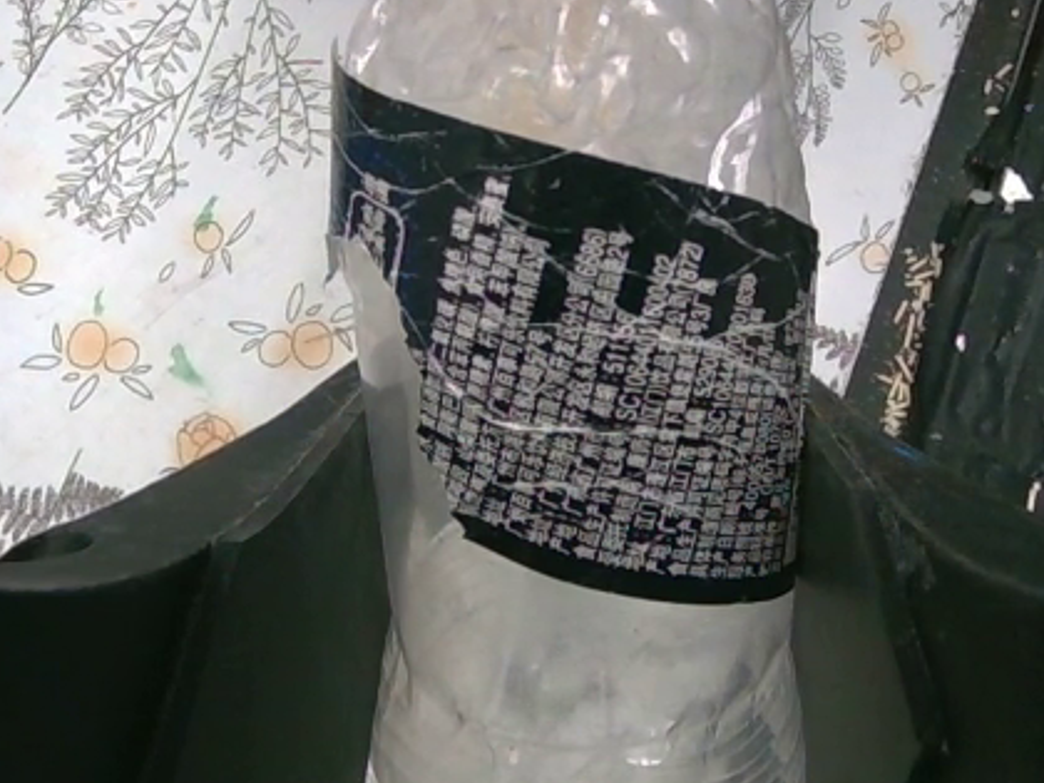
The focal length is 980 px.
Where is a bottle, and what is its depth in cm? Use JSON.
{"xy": [575, 242], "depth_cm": 8.7}
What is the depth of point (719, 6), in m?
0.094
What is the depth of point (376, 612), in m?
0.120
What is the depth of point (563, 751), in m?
0.097
